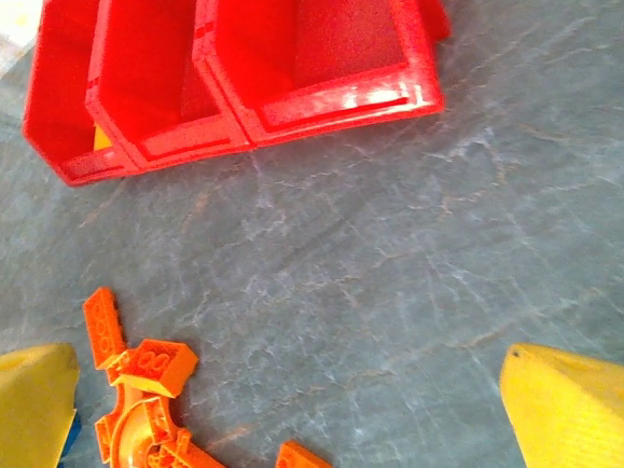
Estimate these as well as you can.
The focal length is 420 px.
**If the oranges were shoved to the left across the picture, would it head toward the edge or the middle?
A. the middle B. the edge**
B

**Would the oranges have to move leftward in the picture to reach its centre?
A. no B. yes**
A

